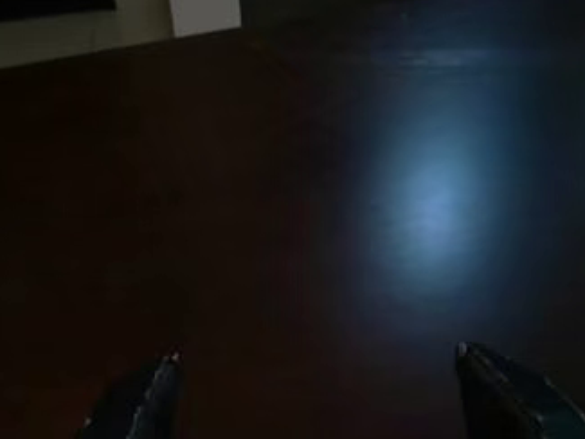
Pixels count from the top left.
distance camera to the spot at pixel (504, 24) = 43.4 cm.
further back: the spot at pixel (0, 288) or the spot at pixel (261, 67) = The spot at pixel (261, 67).
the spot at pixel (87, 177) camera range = 32.6 cm.
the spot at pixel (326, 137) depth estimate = 34.6 cm.
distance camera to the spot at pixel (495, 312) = 25.3 cm.
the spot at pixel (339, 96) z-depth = 37.6 cm.
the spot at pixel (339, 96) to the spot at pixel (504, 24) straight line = 12.3 cm.
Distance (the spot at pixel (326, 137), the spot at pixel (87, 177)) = 11.0 cm.
